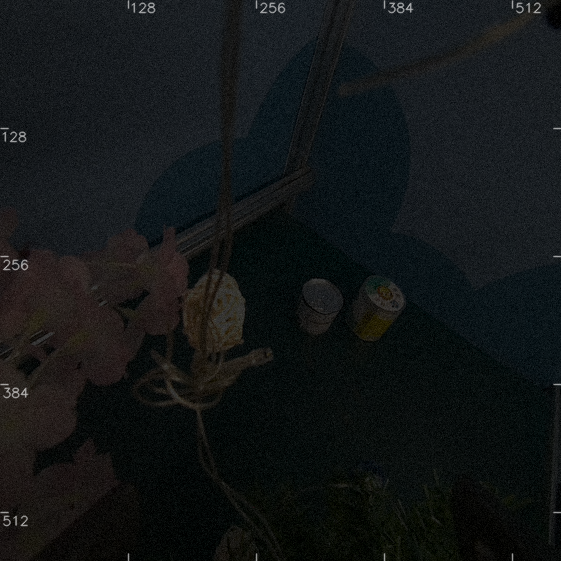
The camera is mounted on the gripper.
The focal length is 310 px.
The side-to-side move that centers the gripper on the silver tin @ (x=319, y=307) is 43 mm right.
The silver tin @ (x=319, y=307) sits 537 mm from the camera.
